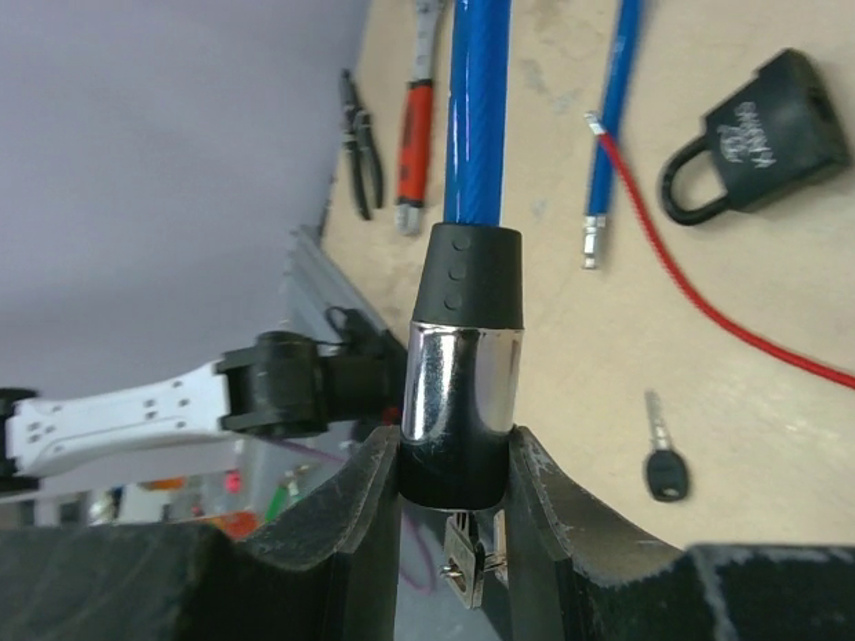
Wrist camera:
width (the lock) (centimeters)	5.2
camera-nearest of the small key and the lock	lock
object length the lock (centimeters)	8.2
